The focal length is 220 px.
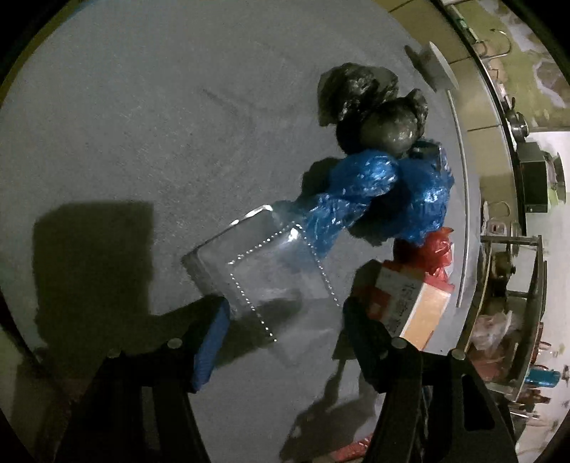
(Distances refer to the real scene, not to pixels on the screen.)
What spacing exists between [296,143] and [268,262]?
7.4 centimetres

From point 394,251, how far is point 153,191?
0.183 metres

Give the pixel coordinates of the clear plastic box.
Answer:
(263, 263)

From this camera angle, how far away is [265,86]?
0.111m

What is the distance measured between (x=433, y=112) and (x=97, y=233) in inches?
16.39

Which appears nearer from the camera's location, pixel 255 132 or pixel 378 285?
pixel 255 132

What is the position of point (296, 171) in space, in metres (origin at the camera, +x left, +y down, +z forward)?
(-0.008, -0.043, 0.125)

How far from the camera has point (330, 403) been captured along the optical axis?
0.153 metres

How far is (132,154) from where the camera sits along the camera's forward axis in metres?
0.082

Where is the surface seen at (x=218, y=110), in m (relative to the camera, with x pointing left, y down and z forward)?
(0.036, -0.073, 0.100)

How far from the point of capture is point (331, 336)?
14.5 cm

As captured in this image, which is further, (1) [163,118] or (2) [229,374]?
(2) [229,374]

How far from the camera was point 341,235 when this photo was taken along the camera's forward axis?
0.143 metres

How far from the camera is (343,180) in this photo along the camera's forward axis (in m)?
0.106

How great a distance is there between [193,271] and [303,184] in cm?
7.9

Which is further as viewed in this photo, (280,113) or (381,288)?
(381,288)

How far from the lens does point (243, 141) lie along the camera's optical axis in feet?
0.355

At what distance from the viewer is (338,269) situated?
14.4 cm

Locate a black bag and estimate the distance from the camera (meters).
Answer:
(370, 106), 0.122 meters
